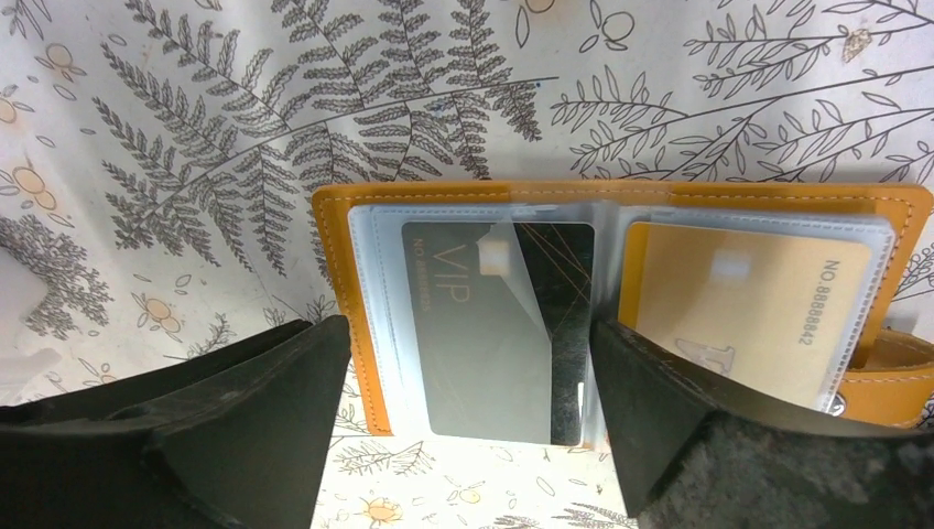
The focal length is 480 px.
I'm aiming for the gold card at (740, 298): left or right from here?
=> Right
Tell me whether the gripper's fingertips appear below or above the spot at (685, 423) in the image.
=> Above
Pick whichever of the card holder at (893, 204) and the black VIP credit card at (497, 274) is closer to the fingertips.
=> The black VIP credit card
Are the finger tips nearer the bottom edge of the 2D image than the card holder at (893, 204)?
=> Yes
